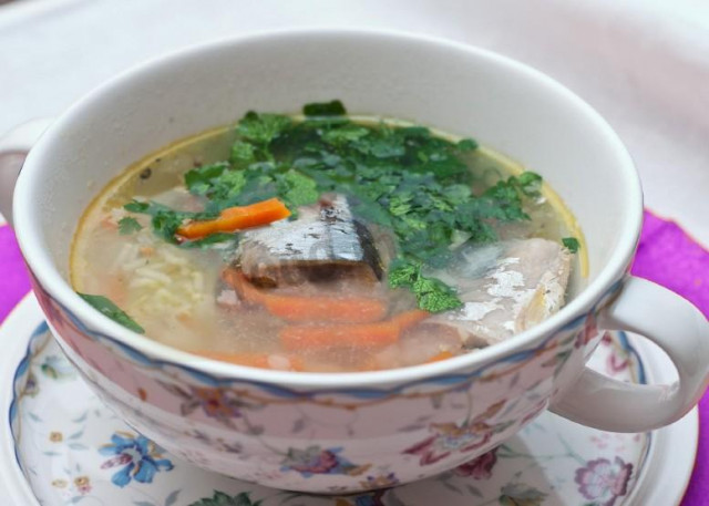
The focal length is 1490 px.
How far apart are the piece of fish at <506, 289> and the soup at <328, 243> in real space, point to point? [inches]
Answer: 1.4 inches
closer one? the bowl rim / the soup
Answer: The bowl rim
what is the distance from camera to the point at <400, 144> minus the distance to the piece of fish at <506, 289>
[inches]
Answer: 1.7 inches
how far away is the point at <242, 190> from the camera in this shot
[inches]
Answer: 12.2 inches
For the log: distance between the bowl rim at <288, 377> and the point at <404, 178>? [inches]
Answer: 3.9 inches
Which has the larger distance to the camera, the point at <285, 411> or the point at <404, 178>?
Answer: The point at <404, 178>
